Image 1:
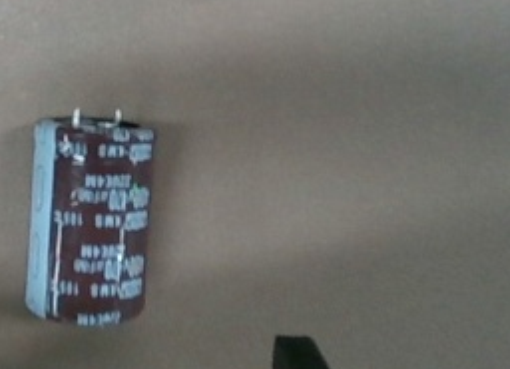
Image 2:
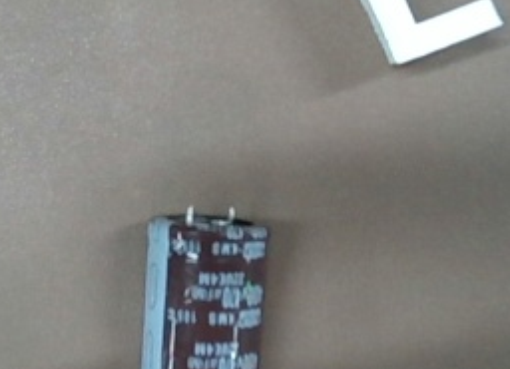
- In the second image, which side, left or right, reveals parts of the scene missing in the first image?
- Left
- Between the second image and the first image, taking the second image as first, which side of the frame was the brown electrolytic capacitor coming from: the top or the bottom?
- The bottom
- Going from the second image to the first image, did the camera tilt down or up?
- Down
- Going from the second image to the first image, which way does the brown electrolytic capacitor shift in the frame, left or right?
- Left
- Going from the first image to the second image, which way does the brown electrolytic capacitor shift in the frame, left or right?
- Right
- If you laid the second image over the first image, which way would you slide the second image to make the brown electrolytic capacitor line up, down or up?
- Up
